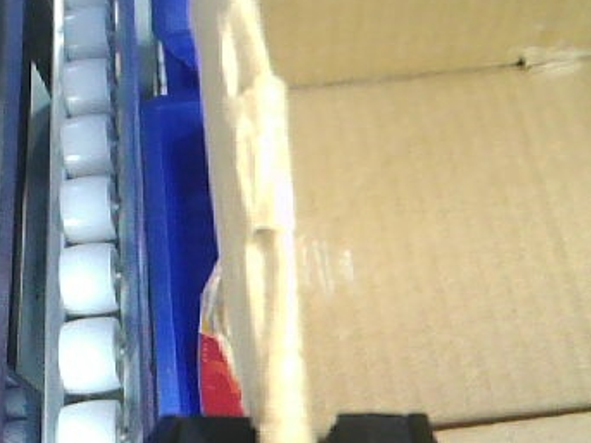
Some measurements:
<question>From where this photo was taken, how far away is the roller track @ (87, 233)?</question>
<answer>Around 38.1 cm.</answer>
<question>distance from camera to the carton @ (557, 249)?</question>
<answer>Around 32.8 cm.</answer>
<question>So how far away from us is point (52, 361) in this picture?</question>
<answer>Around 34.6 cm.</answer>
<question>Quick check: how far is the carton @ (557, 249) from the roller track @ (87, 233)?</question>
<answer>Around 20.1 cm.</answer>
<question>the depth at point (574, 411)?</question>
<answer>Around 30.4 cm.</answer>
<question>Which is at a greater distance from the camera, point (7, 30) or point (400, 393)?</question>
<answer>Point (7, 30).</answer>
